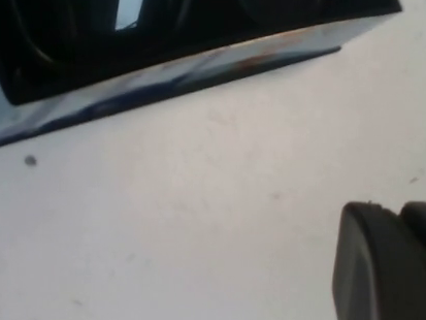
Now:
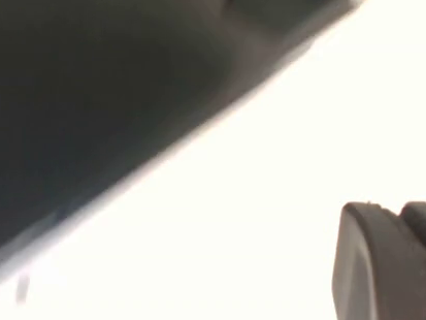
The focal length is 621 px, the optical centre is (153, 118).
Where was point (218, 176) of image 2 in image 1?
[220, 112]
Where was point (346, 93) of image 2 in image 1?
[355, 69]
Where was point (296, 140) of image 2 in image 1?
[300, 100]
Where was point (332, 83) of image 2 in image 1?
[345, 57]
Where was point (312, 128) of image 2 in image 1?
[317, 93]
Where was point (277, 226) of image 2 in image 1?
[266, 174]
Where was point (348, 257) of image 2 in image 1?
on the gripper
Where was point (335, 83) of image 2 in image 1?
[348, 57]
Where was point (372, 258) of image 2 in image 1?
on the gripper
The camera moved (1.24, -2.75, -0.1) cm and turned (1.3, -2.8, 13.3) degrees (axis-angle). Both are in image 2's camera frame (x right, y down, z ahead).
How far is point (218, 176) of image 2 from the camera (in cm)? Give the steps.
Same point in image 1: (220, 112)
Lens distortion: small
Corrected for the turn = (220, 112) rotated by (-1.3, 2.8, -13.3) degrees = (249, 107)
Shift in y = 107 − 176 = -69 px
Pixels from centre = 107 − 118 = -11 px
Depth = (focal length × move down − pixels from centre × move ahead) ÷ shift = (621 × (-2.75) − (-11) × (-0.1)) ÷ (-69) = (-1707.75 − 1.1) ÷ (-69) = -1708.85 ÷ (-69) = 24.8 cm
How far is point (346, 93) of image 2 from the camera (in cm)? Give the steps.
Same point in image 1: (355, 69)
Lens distortion: small
Corrected for the turn = (355, 69) rotated by (-1.3, 2.8, -13.3) degrees = (373, 33)
Shift in y = 33 − 93 = -60 px
Pixels from centre = 33 − 118 = -85 px
Depth = (focal length × move down − pixels from centre × move ahead) ÷ shift = (621 × (-2.75) − (-85) × (-0.1)) ÷ (-60) = (-1707.75 − 8.5) ÷ (-60) = -1716.25 ÷ (-60) = 28.6 cm
